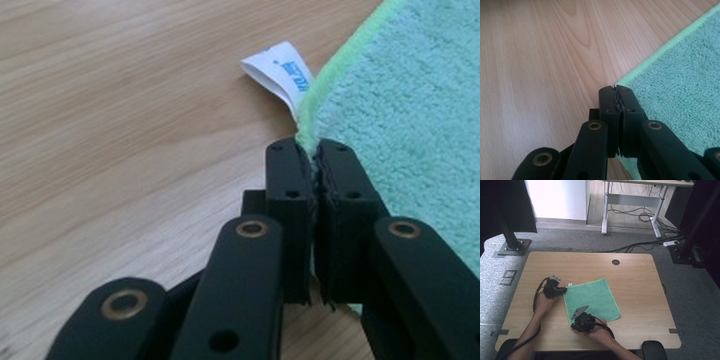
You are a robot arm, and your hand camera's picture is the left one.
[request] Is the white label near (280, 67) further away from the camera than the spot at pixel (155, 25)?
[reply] no
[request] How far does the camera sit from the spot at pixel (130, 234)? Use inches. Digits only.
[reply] 4.2
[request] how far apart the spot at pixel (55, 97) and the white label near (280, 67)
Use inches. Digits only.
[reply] 2.7
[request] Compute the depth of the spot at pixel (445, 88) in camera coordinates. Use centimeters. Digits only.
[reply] 11.9
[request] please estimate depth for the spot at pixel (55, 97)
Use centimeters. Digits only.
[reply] 12.2
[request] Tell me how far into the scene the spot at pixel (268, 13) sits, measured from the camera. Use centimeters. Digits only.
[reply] 14.2
